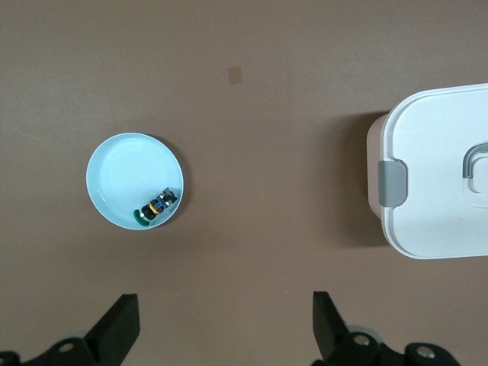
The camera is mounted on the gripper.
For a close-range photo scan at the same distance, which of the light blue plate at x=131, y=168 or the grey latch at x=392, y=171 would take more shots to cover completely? the light blue plate
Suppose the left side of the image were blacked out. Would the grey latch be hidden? no
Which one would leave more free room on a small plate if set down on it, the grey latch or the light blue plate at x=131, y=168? the grey latch
